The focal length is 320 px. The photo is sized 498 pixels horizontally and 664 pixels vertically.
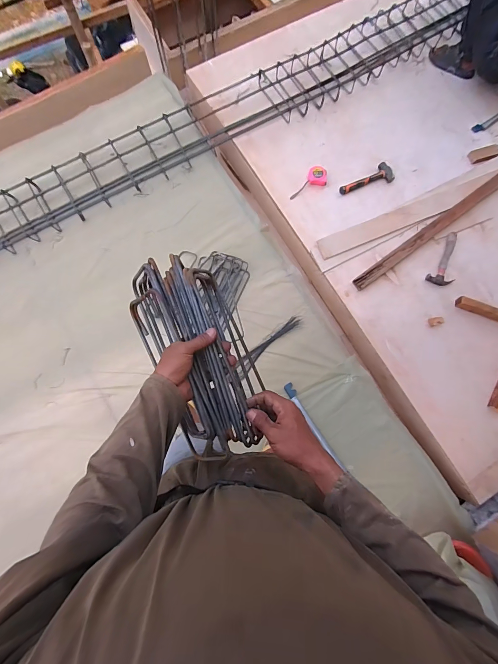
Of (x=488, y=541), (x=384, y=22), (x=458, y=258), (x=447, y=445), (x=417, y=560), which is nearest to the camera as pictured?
(x=417, y=560)

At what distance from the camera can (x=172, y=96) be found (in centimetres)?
186.3

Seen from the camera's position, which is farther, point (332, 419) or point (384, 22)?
point (384, 22)

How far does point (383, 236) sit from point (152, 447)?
149.4 centimetres

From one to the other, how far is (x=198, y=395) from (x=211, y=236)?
1242mm

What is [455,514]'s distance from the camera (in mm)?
1266

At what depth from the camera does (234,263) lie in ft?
5.042

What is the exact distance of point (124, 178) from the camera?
1.653 meters

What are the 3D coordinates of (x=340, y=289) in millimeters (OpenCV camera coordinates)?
(437, -203, 1546)

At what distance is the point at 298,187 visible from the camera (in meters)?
1.678

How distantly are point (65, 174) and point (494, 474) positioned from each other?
247.2 cm

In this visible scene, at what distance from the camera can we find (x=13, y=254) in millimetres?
1562

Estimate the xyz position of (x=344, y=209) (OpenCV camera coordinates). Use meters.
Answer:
(0.480, -0.618, 1.631)

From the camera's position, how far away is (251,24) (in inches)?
79.00

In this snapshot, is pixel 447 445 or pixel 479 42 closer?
pixel 447 445

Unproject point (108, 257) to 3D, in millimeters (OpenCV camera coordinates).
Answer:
(-711, -379, 1643)

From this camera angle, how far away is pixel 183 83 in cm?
198.9

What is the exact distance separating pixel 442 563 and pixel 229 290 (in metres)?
1.265

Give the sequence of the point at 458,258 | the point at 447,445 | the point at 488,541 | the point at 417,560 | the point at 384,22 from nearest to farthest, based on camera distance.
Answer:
the point at 417,560
the point at 488,541
the point at 447,445
the point at 458,258
the point at 384,22

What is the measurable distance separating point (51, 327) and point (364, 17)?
248.8 cm

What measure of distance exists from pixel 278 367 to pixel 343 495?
102.3cm

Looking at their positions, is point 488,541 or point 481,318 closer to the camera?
point 488,541

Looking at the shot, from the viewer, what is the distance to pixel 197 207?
1.669 meters
